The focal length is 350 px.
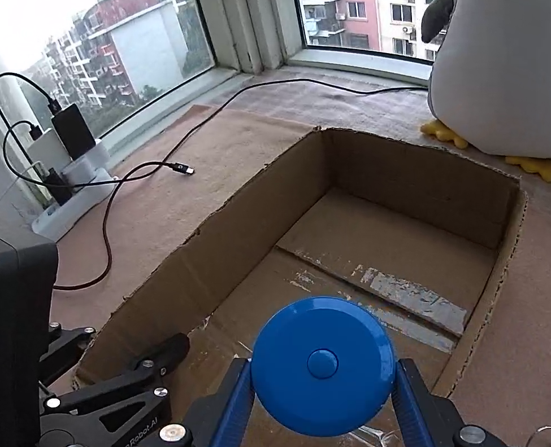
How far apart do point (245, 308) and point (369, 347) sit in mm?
147

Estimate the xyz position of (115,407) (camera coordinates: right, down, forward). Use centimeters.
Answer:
(-7.9, 8.2, 13.5)

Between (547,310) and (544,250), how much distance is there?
0.184 ft

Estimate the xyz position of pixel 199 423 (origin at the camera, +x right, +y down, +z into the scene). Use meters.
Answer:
(-0.021, 0.051, 0.079)

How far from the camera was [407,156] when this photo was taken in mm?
235

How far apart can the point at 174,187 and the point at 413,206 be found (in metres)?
0.251

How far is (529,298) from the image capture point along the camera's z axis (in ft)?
0.624

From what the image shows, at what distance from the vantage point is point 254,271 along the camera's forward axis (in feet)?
0.857

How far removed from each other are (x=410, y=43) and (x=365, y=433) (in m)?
0.498

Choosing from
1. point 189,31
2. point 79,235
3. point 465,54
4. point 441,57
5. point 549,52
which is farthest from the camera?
point 189,31

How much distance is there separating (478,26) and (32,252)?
0.352 metres

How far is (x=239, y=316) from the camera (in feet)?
0.773

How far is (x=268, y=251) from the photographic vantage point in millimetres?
271

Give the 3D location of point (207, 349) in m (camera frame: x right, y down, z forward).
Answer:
(-0.047, 0.082, 0.221)

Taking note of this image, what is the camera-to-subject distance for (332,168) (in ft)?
0.956

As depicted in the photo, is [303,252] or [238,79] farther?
[238,79]

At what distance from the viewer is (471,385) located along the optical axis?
163 mm

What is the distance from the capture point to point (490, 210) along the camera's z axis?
0.206 metres

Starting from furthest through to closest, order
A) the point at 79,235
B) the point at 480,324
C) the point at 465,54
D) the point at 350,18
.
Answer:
the point at 350,18 → the point at 79,235 → the point at 465,54 → the point at 480,324

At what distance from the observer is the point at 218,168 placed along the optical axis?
0.381 metres

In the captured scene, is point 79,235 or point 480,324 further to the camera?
point 79,235

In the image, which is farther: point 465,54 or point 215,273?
point 465,54

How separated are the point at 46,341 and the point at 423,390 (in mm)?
127
